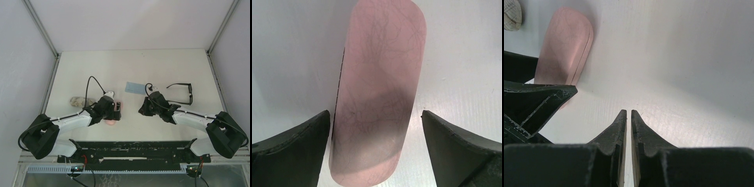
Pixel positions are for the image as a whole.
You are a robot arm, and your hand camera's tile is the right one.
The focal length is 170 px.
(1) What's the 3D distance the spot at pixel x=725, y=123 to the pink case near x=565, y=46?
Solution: 200 mm
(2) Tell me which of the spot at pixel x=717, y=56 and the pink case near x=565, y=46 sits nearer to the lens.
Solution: the spot at pixel x=717, y=56
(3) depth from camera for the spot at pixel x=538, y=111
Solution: 198 mm
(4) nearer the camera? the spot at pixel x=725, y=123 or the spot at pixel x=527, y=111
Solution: the spot at pixel x=725, y=123
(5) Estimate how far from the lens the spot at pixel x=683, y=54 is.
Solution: 167 mm
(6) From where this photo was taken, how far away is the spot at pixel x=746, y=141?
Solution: 149 mm
